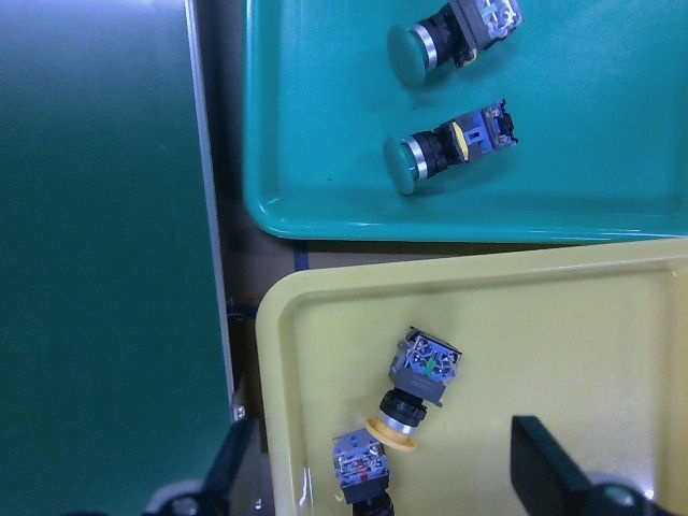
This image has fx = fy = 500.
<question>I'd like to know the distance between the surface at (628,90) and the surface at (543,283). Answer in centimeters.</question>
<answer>The direct distance between the surface at (628,90) and the surface at (543,283) works out to 14.6 cm.</answer>
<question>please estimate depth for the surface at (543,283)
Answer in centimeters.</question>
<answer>In this image, the depth of the surface at (543,283) is roughly 36.1 cm.</answer>
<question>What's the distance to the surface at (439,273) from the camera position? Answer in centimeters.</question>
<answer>From the viewpoint of this photo, the surface at (439,273) is 32.4 cm away.</answer>
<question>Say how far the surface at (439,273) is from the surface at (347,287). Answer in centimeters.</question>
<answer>As the crow flies, the surface at (439,273) to the surface at (347,287) is 6.0 cm.</answer>
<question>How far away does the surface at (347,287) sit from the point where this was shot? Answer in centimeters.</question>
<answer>Relative to the camera, the surface at (347,287) sits at a depth of 31.9 cm.</answer>
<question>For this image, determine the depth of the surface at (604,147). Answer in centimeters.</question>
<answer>From where the picture was taken, the surface at (604,147) is about 35.2 cm away.</answer>
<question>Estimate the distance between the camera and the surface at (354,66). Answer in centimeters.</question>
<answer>The estimated depth of the surface at (354,66) from the camera is 32.9 cm.</answer>
